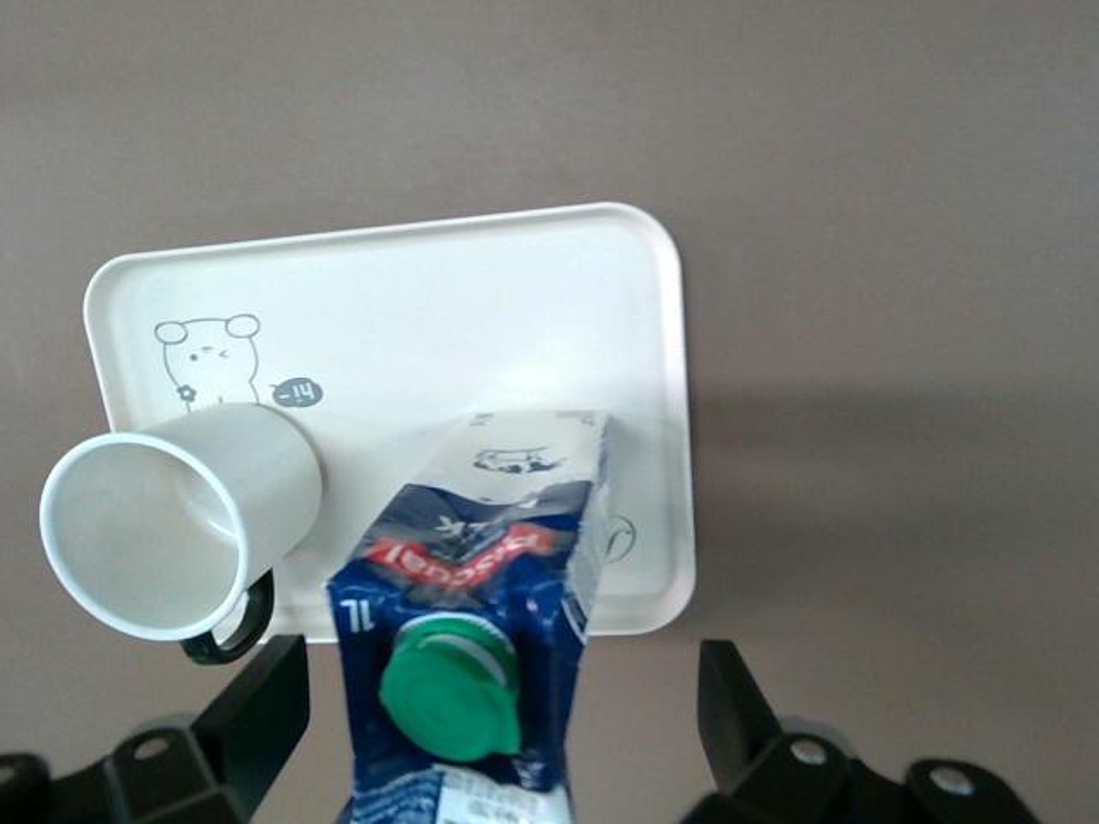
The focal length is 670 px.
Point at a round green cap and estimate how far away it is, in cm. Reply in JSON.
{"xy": [452, 673], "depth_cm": 14.9}
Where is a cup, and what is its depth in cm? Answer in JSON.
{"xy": [169, 519], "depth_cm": 34.6}
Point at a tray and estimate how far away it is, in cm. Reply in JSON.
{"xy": [390, 333], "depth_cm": 34.1}
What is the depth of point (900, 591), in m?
0.344
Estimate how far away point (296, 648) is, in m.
0.145
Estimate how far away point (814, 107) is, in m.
0.300
